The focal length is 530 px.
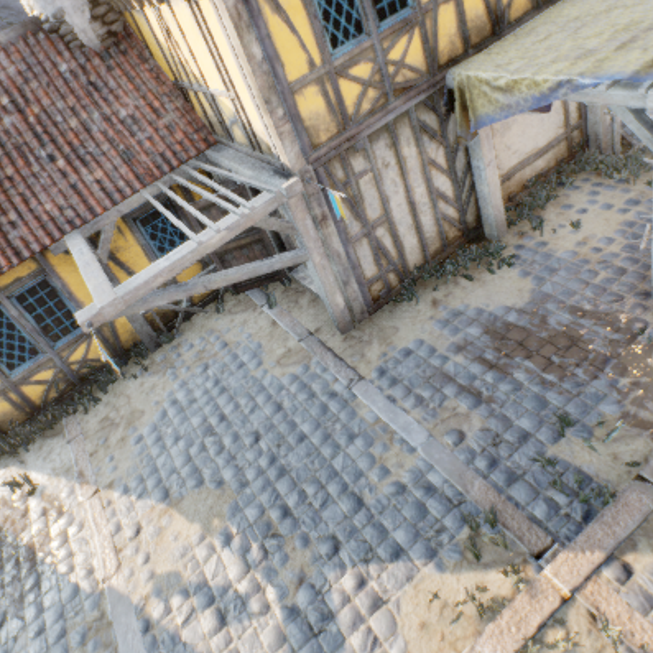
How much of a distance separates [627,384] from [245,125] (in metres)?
5.88

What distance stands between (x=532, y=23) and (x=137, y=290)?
6.69 metres

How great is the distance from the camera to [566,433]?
6545 mm

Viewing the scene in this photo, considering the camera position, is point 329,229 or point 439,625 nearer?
point 439,625

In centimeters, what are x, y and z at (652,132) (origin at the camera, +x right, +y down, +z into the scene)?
(353, -215, 589)

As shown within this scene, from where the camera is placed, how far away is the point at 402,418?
733cm

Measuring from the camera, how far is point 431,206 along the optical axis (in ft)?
28.2

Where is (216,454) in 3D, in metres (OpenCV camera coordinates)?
(-1.64, 1.82, 7.86)

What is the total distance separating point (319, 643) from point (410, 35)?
24.0ft

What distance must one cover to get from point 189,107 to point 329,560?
23.8ft

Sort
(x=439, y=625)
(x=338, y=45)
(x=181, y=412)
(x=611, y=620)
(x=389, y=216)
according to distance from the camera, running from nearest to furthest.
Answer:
1. (x=611, y=620)
2. (x=439, y=625)
3. (x=338, y=45)
4. (x=389, y=216)
5. (x=181, y=412)

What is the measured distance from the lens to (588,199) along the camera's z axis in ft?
30.3

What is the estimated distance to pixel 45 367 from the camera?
9.27 m

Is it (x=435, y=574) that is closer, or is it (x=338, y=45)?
(x=435, y=574)

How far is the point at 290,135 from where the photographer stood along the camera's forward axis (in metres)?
6.57

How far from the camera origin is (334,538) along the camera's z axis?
6.50 m

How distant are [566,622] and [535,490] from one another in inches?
48.7

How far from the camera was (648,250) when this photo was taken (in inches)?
317

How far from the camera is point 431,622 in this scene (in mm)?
5648

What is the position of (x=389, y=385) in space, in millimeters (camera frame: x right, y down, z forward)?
(852, 787, 7783)

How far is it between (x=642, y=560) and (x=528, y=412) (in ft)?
5.96

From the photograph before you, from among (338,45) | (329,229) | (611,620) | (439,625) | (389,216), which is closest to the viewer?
(611,620)

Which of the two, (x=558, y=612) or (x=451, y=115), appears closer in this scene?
(x=558, y=612)
